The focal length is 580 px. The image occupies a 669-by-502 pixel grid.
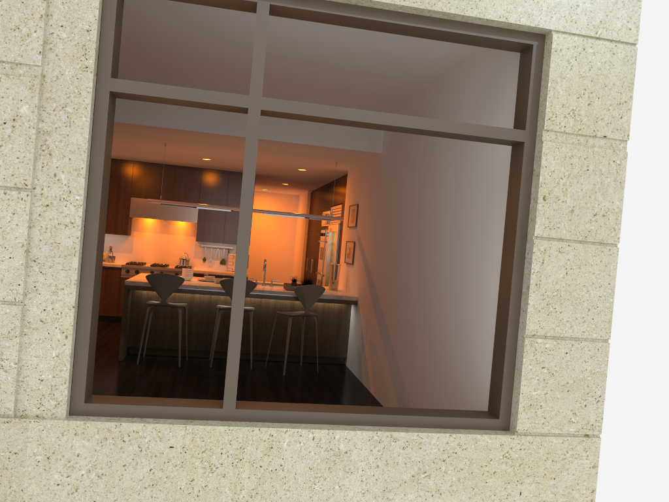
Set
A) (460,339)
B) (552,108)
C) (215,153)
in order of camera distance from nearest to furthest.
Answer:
1. (552,108)
2. (460,339)
3. (215,153)

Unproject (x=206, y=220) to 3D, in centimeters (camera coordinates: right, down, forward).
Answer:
(-213, -50, 961)

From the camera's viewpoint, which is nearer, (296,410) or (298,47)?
(296,410)

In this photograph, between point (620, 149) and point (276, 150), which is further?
point (276, 150)

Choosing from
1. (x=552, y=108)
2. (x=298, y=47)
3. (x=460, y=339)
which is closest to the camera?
(x=552, y=108)

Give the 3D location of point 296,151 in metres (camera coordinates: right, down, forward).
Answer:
(-0.45, -1.19, 6.95)

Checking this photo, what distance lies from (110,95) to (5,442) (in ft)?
5.67

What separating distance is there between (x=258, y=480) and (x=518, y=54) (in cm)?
283

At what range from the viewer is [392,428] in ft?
10.1

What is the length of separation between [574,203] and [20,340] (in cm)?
292

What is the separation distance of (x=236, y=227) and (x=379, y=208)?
395 cm

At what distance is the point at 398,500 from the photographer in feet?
9.98

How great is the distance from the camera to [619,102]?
320cm

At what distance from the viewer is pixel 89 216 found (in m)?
2.83

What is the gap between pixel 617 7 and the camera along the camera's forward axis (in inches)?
125

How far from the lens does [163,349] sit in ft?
23.1

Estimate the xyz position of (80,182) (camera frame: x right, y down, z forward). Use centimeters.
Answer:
(-122, -33, 278)

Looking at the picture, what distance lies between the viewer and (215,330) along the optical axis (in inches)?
276

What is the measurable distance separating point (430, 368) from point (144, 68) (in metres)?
3.71

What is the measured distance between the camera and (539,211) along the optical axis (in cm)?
313

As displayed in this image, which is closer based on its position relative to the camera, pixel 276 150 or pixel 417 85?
pixel 417 85

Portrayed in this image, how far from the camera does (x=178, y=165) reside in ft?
31.3

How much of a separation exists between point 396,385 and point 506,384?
7.07ft
